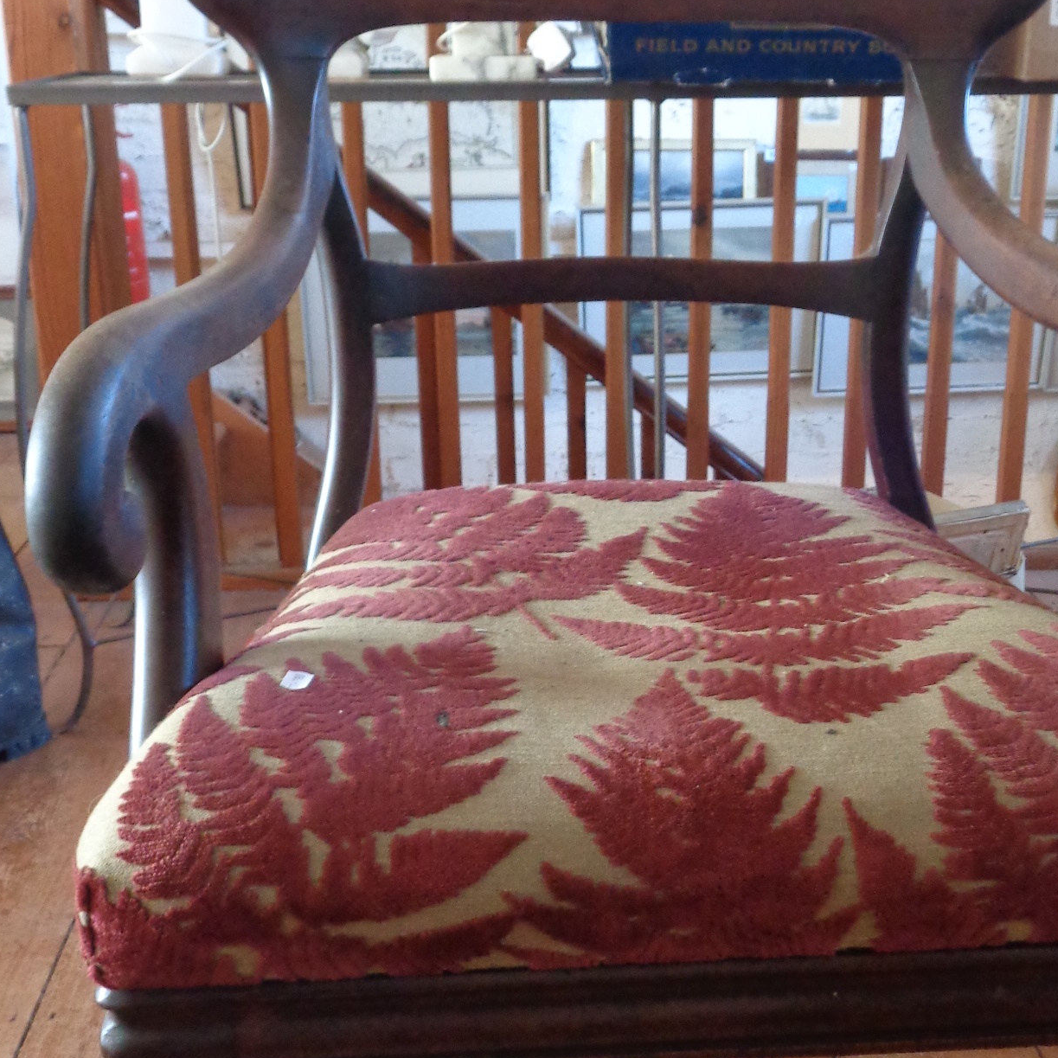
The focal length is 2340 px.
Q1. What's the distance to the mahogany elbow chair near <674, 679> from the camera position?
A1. Depth: 1.1 m.

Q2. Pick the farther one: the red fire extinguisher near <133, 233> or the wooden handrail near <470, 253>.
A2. The red fire extinguisher sits farther back.

